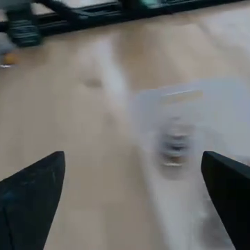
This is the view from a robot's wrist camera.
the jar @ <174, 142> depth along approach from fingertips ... 16 cm
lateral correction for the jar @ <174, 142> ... 6 cm to the right
